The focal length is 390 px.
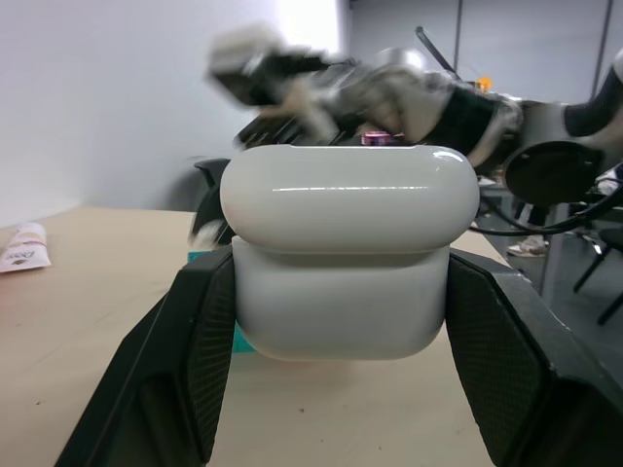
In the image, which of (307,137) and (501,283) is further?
(307,137)

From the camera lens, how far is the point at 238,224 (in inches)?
3.17

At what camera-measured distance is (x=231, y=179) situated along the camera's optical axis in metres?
0.08

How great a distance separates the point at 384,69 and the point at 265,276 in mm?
264

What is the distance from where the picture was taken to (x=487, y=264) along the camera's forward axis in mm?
81

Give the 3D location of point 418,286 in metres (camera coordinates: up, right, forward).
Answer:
(-0.011, 0.023, 0.083)

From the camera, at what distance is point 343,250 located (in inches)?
3.16

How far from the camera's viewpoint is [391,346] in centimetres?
8.7

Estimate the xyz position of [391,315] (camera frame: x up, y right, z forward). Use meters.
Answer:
(-0.018, 0.018, 0.085)

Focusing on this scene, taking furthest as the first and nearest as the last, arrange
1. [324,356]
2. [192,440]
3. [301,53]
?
1. [301,53]
2. [324,356]
3. [192,440]

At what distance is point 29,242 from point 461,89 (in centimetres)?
60.7

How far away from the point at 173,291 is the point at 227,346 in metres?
0.02

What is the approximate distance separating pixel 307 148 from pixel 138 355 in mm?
54

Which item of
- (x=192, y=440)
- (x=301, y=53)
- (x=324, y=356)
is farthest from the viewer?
(x=301, y=53)

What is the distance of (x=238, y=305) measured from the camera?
0.09 meters

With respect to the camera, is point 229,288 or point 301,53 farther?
point 301,53

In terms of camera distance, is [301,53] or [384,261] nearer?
[384,261]

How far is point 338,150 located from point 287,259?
0.03 metres

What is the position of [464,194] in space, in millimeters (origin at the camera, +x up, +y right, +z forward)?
(8, 32, 79)

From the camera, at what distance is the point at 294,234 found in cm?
7.8

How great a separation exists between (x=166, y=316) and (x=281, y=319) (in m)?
0.03

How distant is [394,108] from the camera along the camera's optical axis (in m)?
0.30

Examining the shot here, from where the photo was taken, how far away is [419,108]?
0.980 ft
